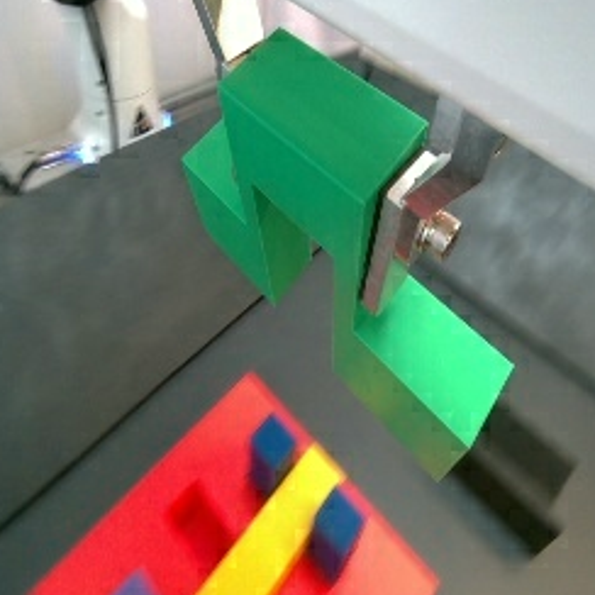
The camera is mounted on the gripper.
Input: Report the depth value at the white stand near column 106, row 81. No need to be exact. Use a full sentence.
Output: Measured from the camera, the white stand near column 106, row 81 is 50 cm away.
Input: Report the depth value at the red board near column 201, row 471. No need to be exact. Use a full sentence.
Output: Measured from the camera, the red board near column 201, row 471 is 35 cm away.
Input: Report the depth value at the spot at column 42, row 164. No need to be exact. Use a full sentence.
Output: Measured from the camera, the spot at column 42, row 164 is 60 cm away.
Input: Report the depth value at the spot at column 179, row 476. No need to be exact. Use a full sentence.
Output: Measured from the camera, the spot at column 179, row 476 is 35 cm away.
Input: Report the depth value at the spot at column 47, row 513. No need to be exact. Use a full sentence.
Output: Measured from the camera, the spot at column 47, row 513 is 37 cm away.
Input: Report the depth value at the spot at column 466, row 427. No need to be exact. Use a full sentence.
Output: Measured from the camera, the spot at column 466, row 427 is 14 cm away.
